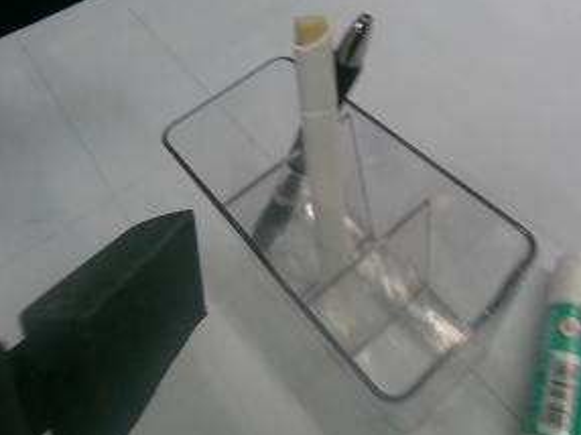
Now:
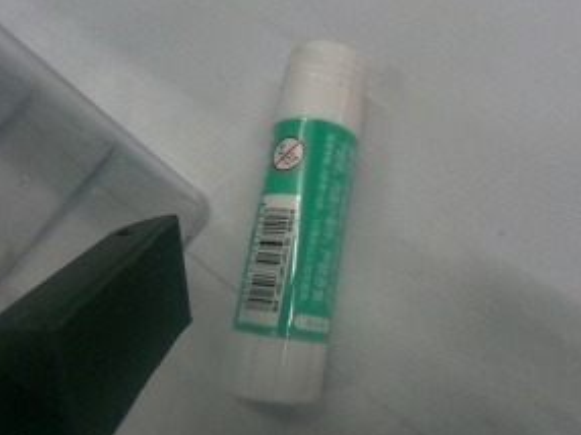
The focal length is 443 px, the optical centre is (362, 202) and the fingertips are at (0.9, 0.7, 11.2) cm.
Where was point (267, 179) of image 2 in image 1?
[553, 339]
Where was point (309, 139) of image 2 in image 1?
out of view
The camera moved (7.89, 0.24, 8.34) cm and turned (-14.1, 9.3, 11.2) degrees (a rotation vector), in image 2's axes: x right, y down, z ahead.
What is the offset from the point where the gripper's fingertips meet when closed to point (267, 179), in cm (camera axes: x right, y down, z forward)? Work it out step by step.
Match in image 1: (553, 339)
Lens distortion: small
Corrected for the turn = (553, 339) rotated by (14.1, -9.3, -11.2) degrees = (478, 193)
Parallax in x = 478 - 267 = 211 px
Pixels from centre = 478 - 362 = 116 px
Depth = (focal length × move right - pixels from centre × move ahead) / parallax = (443 × 7.89 - 116 × 8.34) / 211 = (3495.27 - 967.44) / 211 = 2527.83 / 211 = 12.0 cm
Right of the camera = (x - centre x) × depth / focal length = (267 - 362) × 12.0 / 443 = -2.6 cm
Down from the camera = (y - centre y) × depth / focal length = (179 - 202) × 12.0 / 443 = -0.6 cm
From the fingertips = (right, down, depth) - fingertips = (-2.6, -0.6, 12.0) - (0.9, 0.7, 11.2) = (-3.5, -1.3, 0.8) cm
Is that point where the fingertips would close? maybe
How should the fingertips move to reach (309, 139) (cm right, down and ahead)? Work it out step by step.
Match in image 1: out of view, so can't triangulate
Estimated depth ≈ 11.8 cm
Right of the camera = (x - centre x) × depth / focal length = (309 - 362) × 11.8 / 443 = -1.4 cm
Down from the camera = (y - centre y) × depth / focal length = (139 - 202) × 11.8 / 443 = -1.7 cm
From the fingertips = (right, down, depth) - fingertips = (-1.4, -1.7, 11.8) - (0.9, 0.7, 11.2) = (-2.3, -2.4, 0.6) cm
Is that point where the fingertips would close? no
